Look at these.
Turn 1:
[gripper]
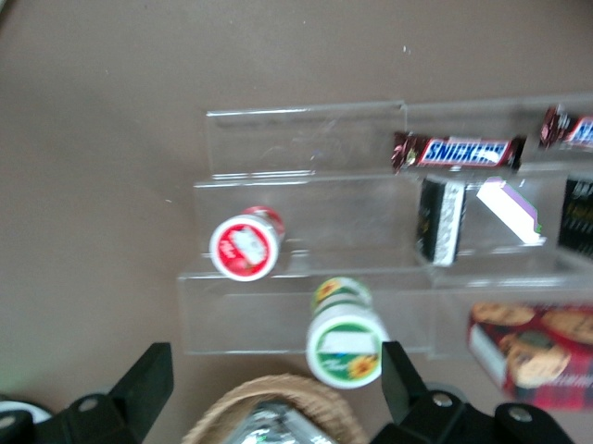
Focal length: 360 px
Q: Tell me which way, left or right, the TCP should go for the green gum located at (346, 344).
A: right
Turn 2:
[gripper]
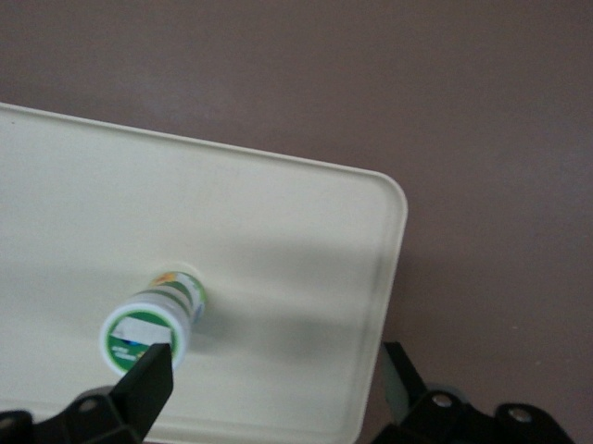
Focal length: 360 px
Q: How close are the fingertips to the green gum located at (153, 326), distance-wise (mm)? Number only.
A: 105
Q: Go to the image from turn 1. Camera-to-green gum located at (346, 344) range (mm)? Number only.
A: 233
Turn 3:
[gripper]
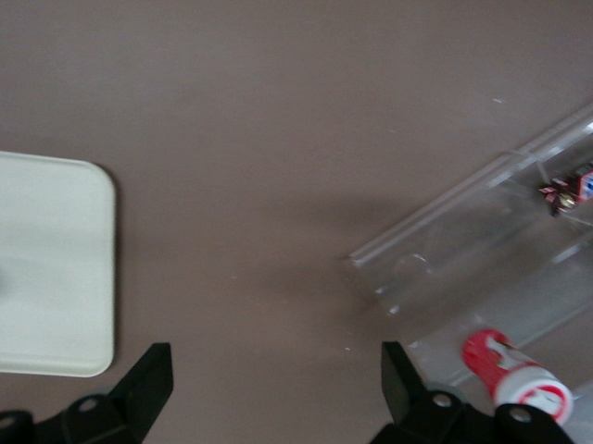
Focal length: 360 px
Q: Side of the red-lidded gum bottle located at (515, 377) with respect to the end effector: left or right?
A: right
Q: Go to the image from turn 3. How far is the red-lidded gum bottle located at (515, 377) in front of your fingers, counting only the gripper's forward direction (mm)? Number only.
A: 130
